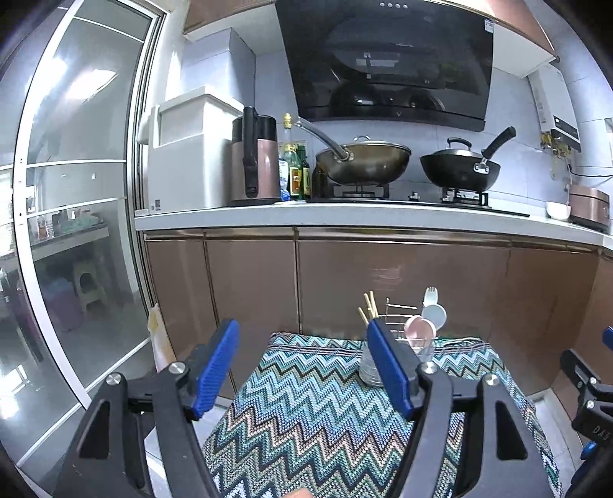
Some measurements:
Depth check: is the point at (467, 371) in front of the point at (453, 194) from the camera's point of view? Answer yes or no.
yes
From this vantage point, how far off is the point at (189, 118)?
52.8cm
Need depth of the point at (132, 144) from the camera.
71.3cm
